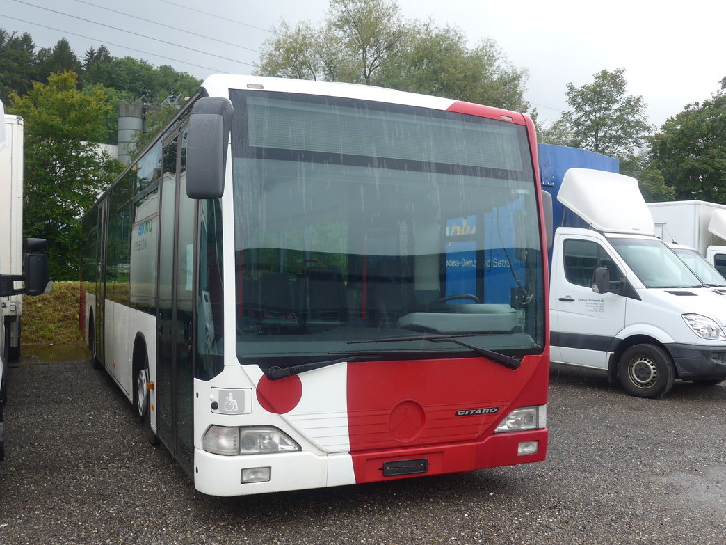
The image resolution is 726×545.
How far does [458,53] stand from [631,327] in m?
30.7

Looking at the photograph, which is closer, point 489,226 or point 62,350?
point 489,226

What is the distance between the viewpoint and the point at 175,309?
15.8 ft

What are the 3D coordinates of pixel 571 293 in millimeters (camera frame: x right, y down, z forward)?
(2931, 293, 9957)

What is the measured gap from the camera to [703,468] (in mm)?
6131

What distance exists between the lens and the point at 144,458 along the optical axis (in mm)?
6009

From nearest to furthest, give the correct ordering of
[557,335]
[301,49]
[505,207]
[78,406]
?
[505,207], [78,406], [557,335], [301,49]

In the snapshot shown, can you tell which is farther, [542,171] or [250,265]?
[542,171]

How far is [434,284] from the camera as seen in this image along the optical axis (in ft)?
14.8

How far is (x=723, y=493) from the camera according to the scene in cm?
543

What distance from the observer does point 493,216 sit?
4.82m

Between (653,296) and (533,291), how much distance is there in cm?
495

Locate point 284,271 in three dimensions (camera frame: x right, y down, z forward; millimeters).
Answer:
(-461, -8, 4144)

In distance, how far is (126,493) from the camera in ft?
16.6

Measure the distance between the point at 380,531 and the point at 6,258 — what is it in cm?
652

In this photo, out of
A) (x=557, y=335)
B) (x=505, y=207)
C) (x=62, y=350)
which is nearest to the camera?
(x=505, y=207)

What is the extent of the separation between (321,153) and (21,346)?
39.6 feet

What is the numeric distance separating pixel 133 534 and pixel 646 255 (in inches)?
306

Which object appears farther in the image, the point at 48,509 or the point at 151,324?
the point at 151,324

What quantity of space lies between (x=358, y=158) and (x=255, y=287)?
3.50ft

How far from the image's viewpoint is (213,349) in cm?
406

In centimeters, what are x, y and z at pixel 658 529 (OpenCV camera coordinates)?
(192, 167, 461)

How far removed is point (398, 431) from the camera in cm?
445
